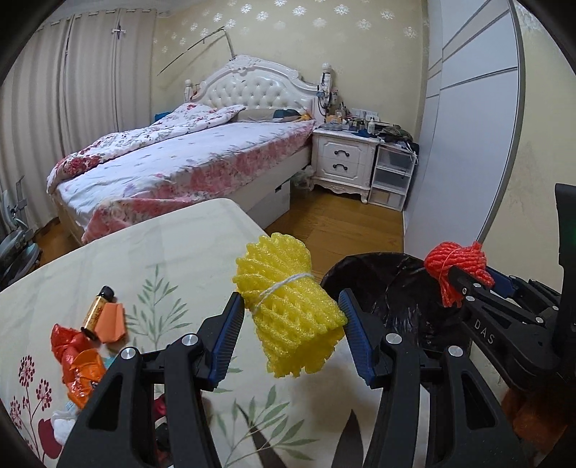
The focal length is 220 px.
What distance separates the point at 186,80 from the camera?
2.088 metres

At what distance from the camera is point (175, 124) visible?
66.92 inches

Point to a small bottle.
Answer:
(97, 311)

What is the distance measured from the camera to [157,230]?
32.4cm

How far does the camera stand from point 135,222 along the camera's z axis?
492mm

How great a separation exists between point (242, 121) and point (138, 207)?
163.3cm

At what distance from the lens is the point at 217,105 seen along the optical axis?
212.7cm

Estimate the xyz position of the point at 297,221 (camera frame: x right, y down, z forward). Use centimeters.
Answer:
(4.8, -14.7, 155.0)

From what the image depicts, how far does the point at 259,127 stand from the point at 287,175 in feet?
1.317

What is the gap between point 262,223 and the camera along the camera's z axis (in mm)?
1401

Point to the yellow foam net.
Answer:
(286,306)

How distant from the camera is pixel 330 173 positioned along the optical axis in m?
1.787

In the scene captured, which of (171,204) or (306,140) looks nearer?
(171,204)

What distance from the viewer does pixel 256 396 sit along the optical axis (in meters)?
0.145

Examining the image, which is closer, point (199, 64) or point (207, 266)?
point (207, 266)

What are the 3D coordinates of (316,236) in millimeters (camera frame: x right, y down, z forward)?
(162, -37, 1419)

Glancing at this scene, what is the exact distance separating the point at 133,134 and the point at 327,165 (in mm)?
1730

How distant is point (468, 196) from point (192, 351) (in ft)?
2.370

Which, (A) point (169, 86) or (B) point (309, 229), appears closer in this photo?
(B) point (309, 229)
